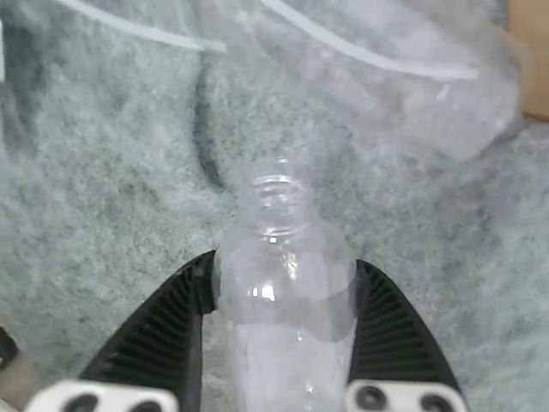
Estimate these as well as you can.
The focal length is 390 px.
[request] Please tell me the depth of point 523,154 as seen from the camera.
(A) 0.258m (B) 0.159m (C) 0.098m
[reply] (B) 0.159m
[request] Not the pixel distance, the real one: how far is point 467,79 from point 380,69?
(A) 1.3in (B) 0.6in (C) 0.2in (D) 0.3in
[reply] (A) 1.3in
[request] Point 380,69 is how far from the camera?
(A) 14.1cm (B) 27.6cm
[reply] (A) 14.1cm
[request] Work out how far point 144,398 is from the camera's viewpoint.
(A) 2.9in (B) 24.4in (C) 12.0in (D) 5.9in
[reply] (A) 2.9in
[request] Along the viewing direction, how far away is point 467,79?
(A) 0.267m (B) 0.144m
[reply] (B) 0.144m
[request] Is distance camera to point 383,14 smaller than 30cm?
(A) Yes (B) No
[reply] (A) Yes
